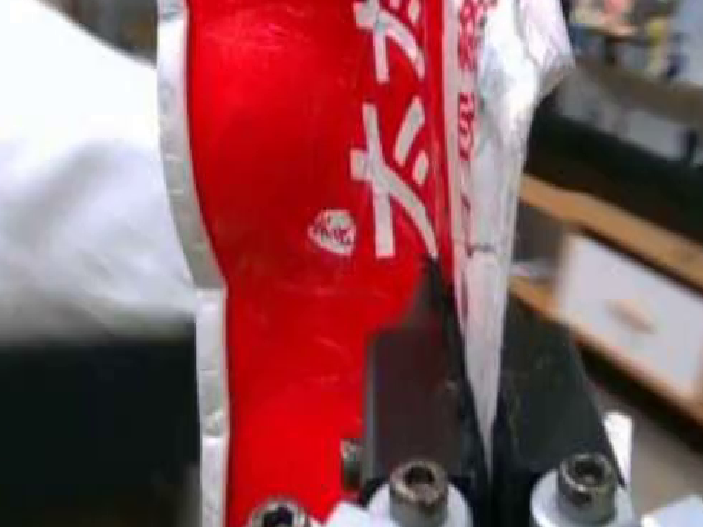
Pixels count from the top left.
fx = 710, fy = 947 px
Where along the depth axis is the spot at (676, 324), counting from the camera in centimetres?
about 166.4 cm

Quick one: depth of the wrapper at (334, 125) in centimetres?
about 15.2 cm

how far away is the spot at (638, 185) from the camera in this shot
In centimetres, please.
about 201.6 cm

